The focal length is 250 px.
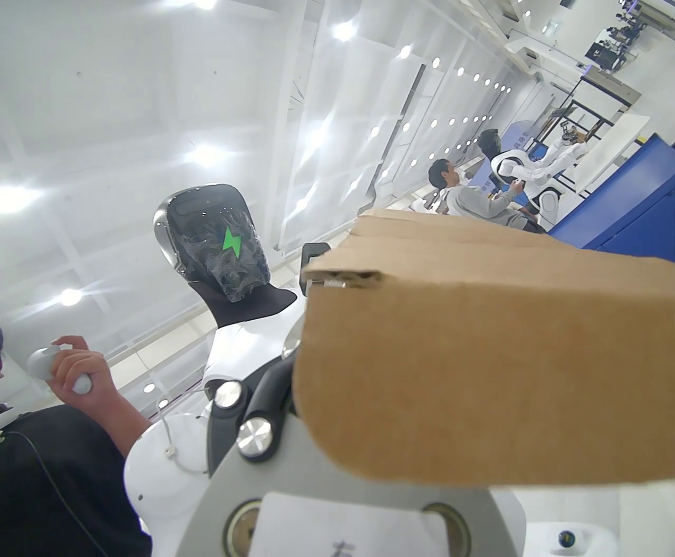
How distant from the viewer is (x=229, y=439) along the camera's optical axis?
0.204 feet

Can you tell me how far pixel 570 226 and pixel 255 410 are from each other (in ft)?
4.651

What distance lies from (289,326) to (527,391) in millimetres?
399

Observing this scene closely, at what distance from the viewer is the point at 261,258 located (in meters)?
0.508

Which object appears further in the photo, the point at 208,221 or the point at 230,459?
the point at 208,221

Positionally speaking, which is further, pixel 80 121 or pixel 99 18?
pixel 80 121

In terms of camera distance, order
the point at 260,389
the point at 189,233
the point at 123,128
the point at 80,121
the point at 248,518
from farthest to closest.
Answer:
the point at 123,128 > the point at 80,121 > the point at 189,233 > the point at 260,389 > the point at 248,518

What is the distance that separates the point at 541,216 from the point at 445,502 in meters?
2.428

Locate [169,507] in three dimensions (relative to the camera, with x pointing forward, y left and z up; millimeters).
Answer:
(255, 202, -277)

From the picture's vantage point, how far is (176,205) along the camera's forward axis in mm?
412

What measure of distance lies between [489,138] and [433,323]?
262.0cm

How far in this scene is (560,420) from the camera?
0.049 meters

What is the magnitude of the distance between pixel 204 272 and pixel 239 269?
0.061 metres

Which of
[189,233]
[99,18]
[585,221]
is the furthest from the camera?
[99,18]

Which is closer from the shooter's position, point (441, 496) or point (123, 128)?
point (441, 496)

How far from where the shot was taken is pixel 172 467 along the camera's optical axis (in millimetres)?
279

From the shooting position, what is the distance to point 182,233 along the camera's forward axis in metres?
0.415

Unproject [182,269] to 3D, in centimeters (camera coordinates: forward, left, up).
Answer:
(45.0, 29.9, -0.8)

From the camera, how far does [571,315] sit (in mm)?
55

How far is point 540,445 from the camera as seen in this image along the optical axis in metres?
0.047

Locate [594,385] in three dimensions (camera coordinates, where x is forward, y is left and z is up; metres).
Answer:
(0.050, -0.053, -0.026)

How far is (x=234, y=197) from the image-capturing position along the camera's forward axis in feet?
1.585

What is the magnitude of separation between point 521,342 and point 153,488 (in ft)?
1.374
